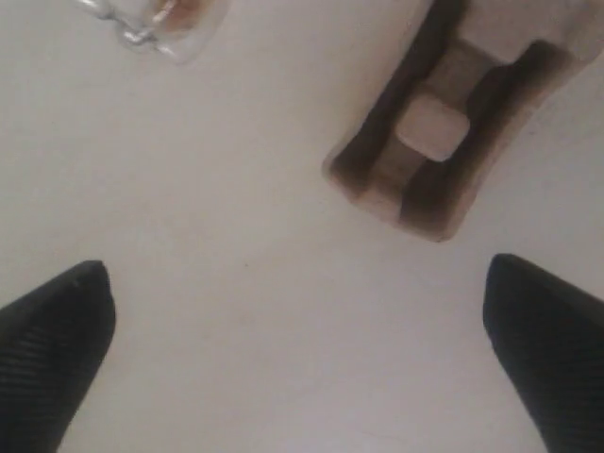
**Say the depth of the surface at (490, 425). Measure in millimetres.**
It's roughly 284 millimetres from the lens.

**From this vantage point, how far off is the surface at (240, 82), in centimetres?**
Approximately 25.9 centimetres.

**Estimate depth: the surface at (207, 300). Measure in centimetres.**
It's roughly 29.8 centimetres from the lens.

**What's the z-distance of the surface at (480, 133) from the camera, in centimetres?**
Roughly 22.4 centimetres.

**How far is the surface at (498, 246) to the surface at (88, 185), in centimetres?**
Roughly 24.6 centimetres.

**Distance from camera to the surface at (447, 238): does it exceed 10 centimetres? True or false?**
true

